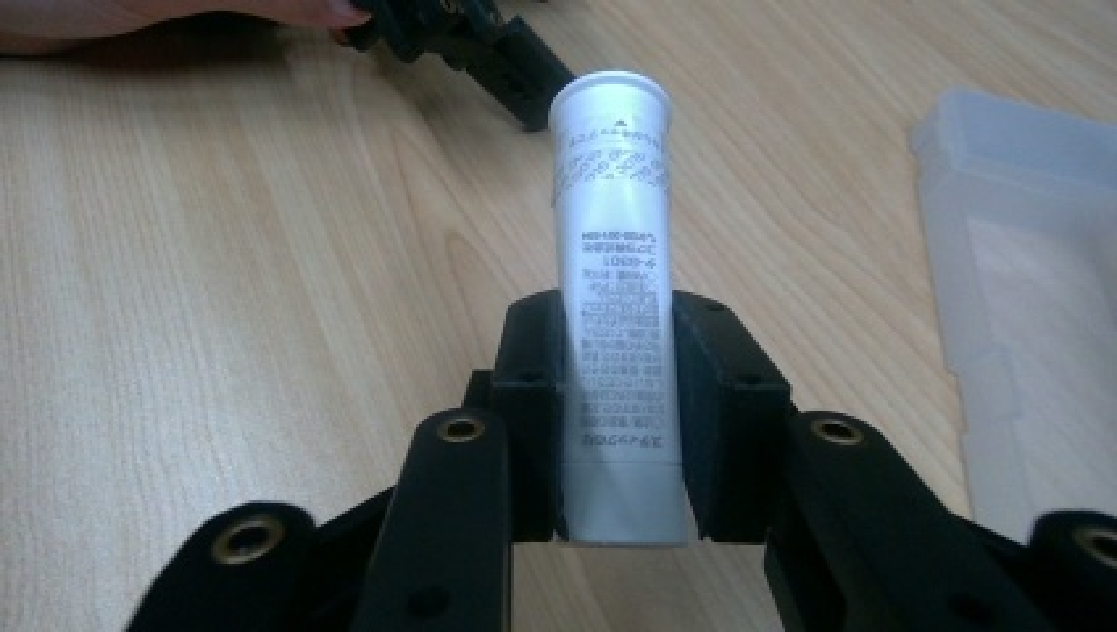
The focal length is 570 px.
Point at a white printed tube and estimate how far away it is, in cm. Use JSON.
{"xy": [609, 111], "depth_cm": 11.5}
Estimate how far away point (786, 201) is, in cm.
21.2
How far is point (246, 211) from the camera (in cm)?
17.6
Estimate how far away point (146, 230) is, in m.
0.17
